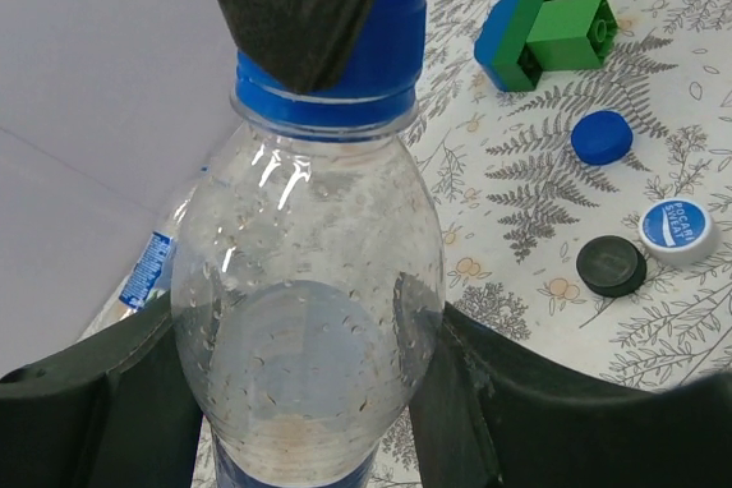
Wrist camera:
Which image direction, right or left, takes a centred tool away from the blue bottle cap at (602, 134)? Left.
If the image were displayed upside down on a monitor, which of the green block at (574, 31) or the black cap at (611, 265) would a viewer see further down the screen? The green block.
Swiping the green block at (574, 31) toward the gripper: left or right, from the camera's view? Left.
